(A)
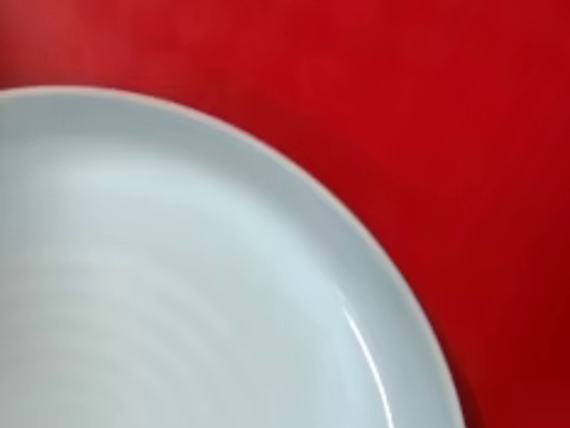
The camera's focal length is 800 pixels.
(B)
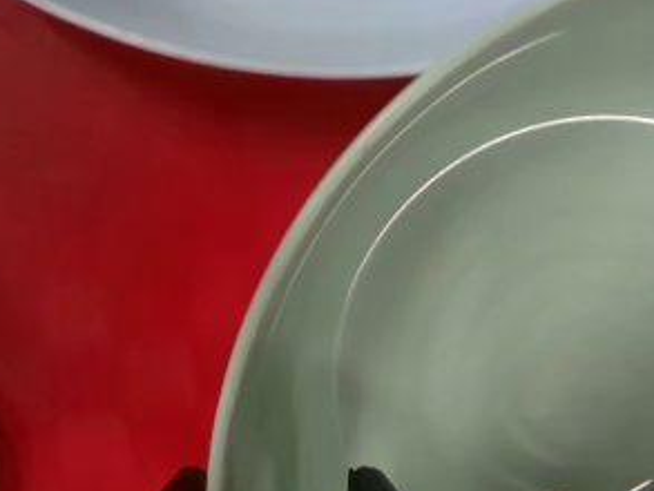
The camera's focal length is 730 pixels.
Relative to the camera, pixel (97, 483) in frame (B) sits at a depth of 12 cm.
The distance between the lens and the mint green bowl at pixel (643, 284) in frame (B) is 12 cm.
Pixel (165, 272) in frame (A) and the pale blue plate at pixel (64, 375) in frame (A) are 4 cm apart.
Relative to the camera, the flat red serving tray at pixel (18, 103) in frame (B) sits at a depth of 11 cm.
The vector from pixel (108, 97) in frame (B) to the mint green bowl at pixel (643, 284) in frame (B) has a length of 9 cm.
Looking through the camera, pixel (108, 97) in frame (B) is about 11 cm away.
